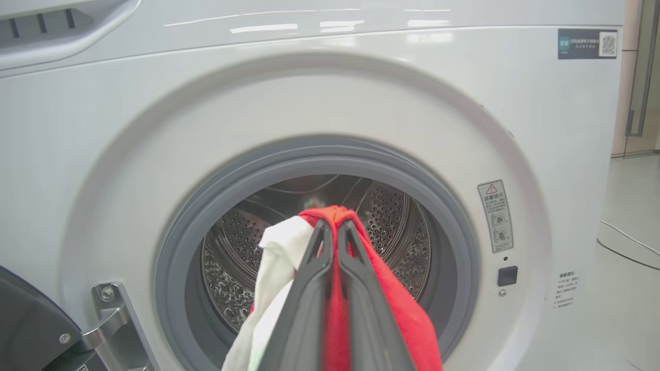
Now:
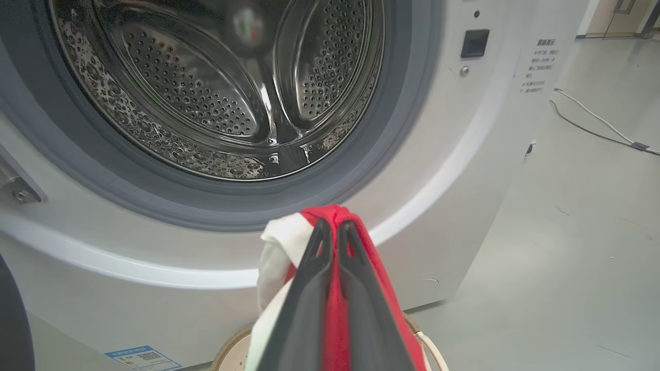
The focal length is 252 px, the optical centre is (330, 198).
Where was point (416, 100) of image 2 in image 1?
[465, 314]
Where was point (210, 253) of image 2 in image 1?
out of view
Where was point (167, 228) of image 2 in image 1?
out of view
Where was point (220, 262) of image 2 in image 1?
out of view
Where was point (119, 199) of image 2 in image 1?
out of view
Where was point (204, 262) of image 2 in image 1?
out of view
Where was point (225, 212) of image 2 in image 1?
out of view
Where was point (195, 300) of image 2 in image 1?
out of view
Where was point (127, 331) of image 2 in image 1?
out of view
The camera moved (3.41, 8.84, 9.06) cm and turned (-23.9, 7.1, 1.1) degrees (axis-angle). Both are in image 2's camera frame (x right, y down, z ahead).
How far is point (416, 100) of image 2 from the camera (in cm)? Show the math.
Same point in image 1: (465, 314)
Lens distortion: small
Without the rotation = (465, 314) rotated by (23.9, -7.1, -1.1) degrees = (418, 197)
Shift in y = 197 - 100 = 97 px
Pixels from centre = 197 - 198 = -1 px
Depth = (focal length · move down - pixels from centre · move ahead) / shift = (252 · 8.84 - (-1) · 9.06) / 97 = (2227.68 - (-9.06)) / 97 = 2236.74 / 97 = 23.1 cm
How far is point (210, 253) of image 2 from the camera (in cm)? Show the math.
Same point in image 1: out of view, so can't triangulate
Depth ≈ 27.9 cm
